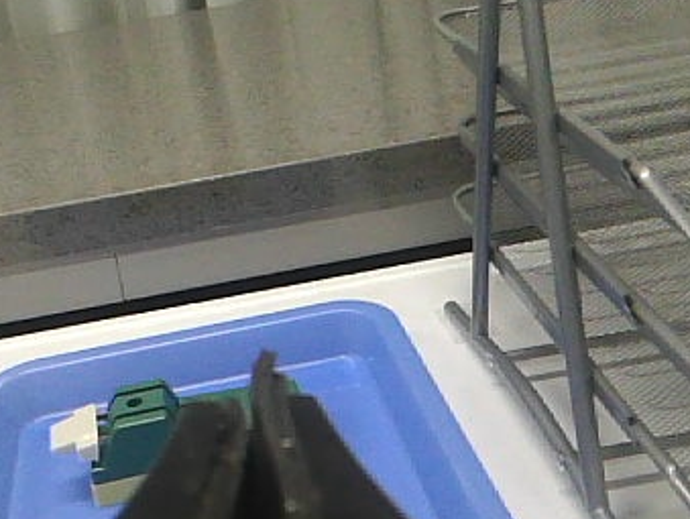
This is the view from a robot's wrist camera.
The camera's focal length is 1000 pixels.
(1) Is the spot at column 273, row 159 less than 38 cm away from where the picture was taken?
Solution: No.
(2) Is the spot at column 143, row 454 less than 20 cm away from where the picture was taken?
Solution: No.
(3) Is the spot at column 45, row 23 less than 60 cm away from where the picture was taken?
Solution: No.
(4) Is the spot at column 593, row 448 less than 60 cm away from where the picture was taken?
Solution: Yes.
